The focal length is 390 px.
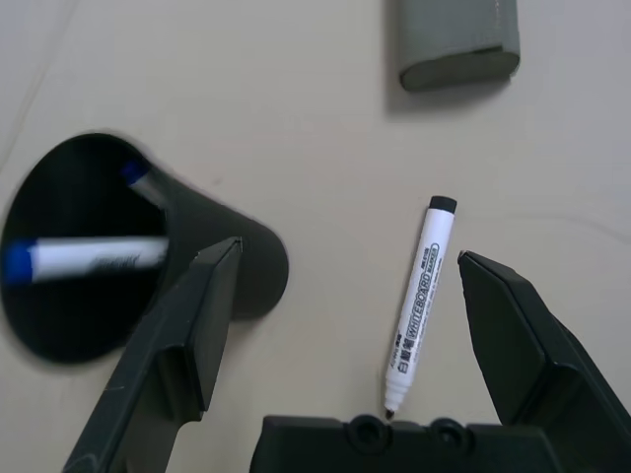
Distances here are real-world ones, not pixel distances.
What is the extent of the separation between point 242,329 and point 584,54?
0.826 feet

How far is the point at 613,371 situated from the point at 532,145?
0.118 metres

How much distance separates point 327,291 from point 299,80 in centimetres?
14.3

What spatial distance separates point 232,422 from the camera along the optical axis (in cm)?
24.1

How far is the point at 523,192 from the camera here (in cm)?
20.6

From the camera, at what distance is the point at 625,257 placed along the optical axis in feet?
0.610

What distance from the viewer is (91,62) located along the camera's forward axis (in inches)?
13.28

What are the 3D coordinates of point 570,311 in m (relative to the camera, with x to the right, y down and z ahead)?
(0.127, 0.036, 0.190)

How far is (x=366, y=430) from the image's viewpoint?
0.063 m

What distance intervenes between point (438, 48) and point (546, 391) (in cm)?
18.0

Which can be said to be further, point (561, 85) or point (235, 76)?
point (235, 76)

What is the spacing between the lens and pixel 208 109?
0.285m

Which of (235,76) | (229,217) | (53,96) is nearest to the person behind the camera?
(229,217)

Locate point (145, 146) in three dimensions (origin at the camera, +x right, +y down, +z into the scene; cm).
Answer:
(-13.2, -7.2, 30.1)

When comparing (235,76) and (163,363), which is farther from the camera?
(235,76)

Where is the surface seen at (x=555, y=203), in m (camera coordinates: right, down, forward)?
(0.125, -0.018, 0.200)

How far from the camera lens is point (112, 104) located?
0.320 meters

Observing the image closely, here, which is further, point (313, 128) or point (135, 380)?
point (313, 128)

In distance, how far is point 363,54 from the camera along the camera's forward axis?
24.9 centimetres

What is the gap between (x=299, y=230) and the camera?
0.807ft

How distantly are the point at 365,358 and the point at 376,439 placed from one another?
0.164 m

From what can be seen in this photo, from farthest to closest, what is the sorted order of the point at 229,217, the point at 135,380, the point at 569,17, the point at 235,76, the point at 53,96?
the point at 53,96 > the point at 235,76 > the point at 569,17 > the point at 229,217 > the point at 135,380

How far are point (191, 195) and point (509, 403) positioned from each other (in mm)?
128
